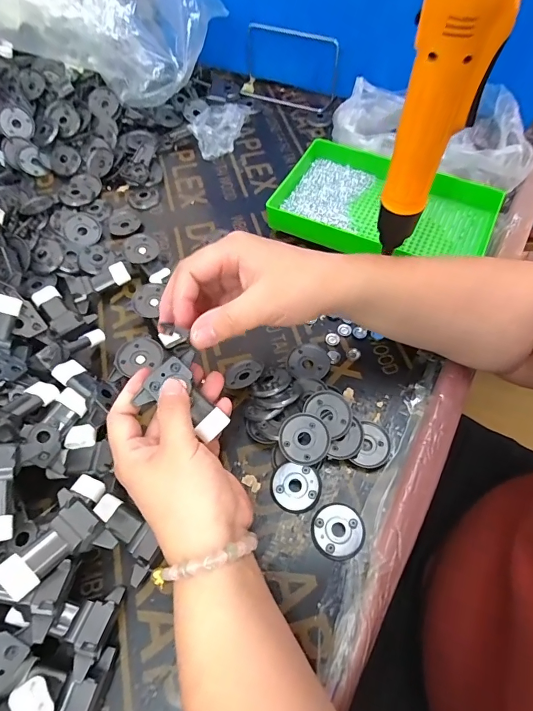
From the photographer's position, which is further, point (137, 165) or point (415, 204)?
point (137, 165)

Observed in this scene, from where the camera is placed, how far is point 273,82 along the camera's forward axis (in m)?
0.68

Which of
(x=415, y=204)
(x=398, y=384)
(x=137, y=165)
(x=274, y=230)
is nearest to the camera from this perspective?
(x=415, y=204)

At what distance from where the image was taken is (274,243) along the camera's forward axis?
29.4cm

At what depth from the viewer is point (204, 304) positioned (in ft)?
1.09

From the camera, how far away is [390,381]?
0.39 m

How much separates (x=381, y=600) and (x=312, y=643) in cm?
5.9

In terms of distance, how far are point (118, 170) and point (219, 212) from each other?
15.9 centimetres

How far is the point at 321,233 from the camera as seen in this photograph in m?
0.46

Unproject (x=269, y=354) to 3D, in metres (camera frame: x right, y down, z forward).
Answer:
(0.003, -0.001, 0.410)

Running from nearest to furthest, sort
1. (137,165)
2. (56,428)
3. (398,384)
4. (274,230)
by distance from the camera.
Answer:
(56,428) < (398,384) < (274,230) < (137,165)

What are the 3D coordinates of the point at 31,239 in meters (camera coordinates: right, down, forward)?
(-0.264, -0.130, 0.463)

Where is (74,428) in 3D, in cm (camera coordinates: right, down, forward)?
(-16.7, 6.4, 35.1)

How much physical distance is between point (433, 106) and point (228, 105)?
47.5cm

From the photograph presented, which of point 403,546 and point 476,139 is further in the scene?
point 476,139

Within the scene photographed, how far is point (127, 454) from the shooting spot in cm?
26.8

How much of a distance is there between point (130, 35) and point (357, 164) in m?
0.34

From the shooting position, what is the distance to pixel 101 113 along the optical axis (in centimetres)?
59.0

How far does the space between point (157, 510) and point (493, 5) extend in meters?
0.31

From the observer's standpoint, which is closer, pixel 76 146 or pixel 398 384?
pixel 398 384

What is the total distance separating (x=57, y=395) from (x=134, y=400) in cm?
9.3

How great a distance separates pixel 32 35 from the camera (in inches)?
25.08

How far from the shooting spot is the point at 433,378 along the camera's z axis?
1.263 feet
